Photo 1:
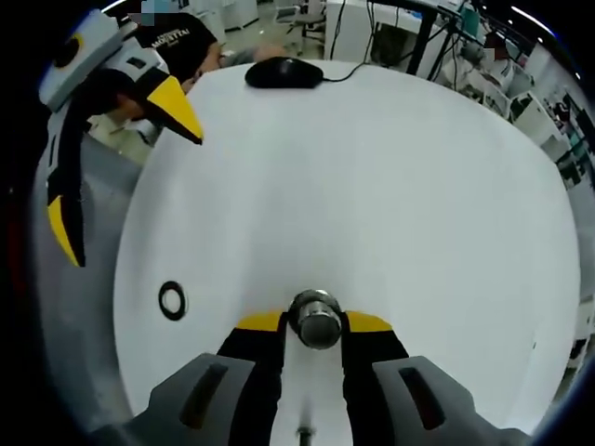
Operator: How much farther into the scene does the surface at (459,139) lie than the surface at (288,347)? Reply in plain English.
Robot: Compared with the surface at (288,347), the surface at (459,139) is farther from the lens by 2.5 in.
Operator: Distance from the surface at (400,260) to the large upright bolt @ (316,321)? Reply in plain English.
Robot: The segment joining the large upright bolt @ (316,321) and the surface at (400,260) has a length of 4.0 in.
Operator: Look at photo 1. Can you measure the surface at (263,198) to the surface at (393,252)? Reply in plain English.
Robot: distance from the surface at (263,198) to the surface at (393,252) is roughly 4.7 in
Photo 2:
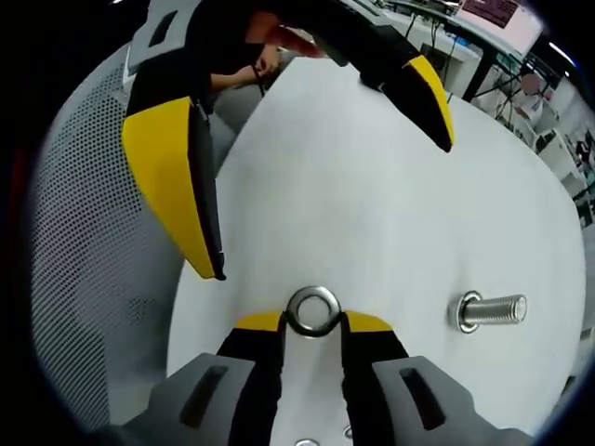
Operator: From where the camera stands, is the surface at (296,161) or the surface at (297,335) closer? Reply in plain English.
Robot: Comparing the surface at (296,161) with the surface at (297,335), the nearer to the camera is the surface at (297,335).
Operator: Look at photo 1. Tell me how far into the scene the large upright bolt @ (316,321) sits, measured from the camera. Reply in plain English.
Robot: The distance between the camera and the large upright bolt @ (316,321) comes out to 3.0 in.
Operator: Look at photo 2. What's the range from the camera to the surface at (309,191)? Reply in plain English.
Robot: Relative to the camera, the surface at (309,191) sits at a depth of 6.2 in.
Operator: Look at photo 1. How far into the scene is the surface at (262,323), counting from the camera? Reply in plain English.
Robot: Looking through the camera, the surface at (262,323) is about 3.4 in away.
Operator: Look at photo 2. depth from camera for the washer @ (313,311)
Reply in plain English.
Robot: Looking through the camera, the washer @ (313,311) is about 4.9 in away.
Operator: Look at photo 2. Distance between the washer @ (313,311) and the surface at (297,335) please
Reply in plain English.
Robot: Measured point to point, the washer @ (313,311) and the surface at (297,335) are 0.8 in apart.
